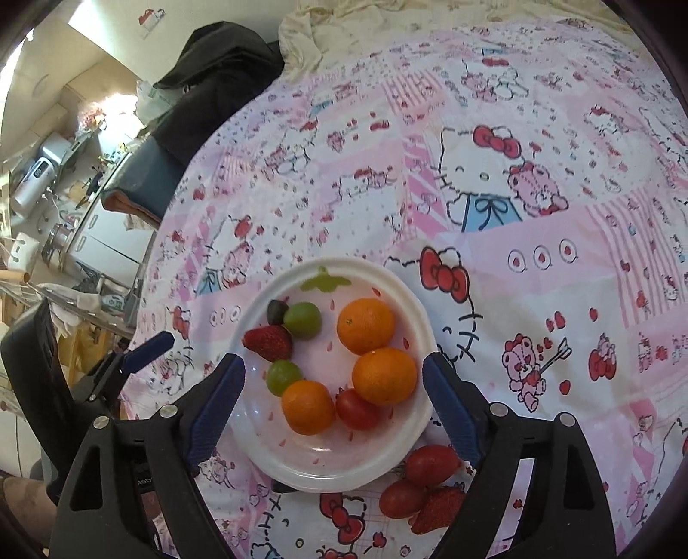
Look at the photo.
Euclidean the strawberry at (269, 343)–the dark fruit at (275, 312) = 3.2 centimeters
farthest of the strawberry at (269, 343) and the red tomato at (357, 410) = the strawberry
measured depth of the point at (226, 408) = 8.6 centimeters
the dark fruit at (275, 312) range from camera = 24.3 centimeters
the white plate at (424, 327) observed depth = 17.1 centimeters
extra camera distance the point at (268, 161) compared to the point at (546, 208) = 23.6 centimeters
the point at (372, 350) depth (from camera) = 18.4 centimeters
